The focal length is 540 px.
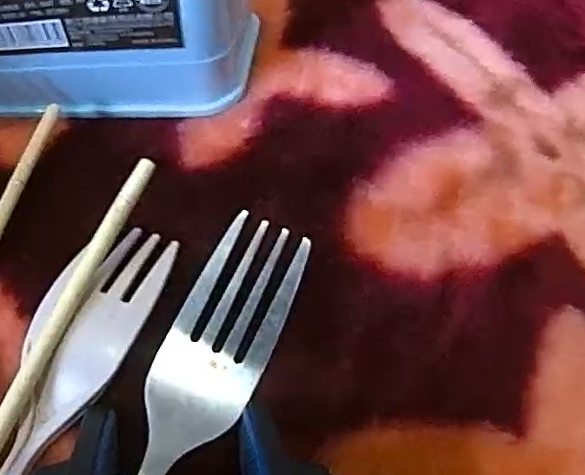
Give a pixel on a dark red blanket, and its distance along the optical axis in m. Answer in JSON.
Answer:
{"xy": [478, 207], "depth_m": 0.157}

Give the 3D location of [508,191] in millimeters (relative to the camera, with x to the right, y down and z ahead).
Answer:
(70, -16, 162)

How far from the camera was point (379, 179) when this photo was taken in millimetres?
158

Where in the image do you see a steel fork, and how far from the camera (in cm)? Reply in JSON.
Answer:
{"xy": [217, 329], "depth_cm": 12.4}

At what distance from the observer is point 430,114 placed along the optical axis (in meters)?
0.175

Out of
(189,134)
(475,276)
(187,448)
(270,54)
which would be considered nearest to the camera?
(187,448)

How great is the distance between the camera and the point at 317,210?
0.150 meters

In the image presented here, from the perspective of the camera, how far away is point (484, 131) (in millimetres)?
174

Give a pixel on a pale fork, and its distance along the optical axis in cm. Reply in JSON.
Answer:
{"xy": [87, 329], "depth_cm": 12.1}

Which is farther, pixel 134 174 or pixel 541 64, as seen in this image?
pixel 541 64

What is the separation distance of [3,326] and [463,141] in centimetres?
15.0

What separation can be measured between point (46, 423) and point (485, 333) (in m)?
0.112

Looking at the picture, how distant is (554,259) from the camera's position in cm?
15.0

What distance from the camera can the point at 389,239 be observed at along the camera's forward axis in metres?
0.146

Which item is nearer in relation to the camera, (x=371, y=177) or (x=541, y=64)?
(x=371, y=177)

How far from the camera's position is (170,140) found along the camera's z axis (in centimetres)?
16.2

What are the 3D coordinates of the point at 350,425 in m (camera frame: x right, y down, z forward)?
(0.015, 0.042, 0.117)

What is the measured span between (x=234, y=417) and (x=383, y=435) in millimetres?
35

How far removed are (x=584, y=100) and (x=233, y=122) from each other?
0.144 m

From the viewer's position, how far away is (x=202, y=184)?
152 millimetres
